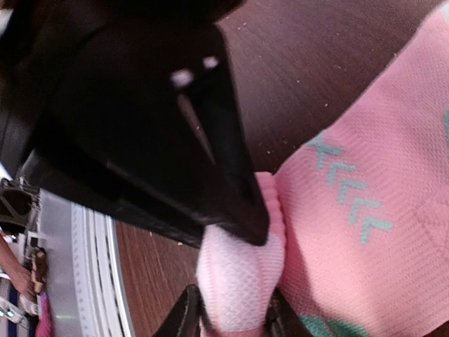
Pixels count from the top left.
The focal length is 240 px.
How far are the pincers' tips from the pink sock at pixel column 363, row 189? about 6.8 cm
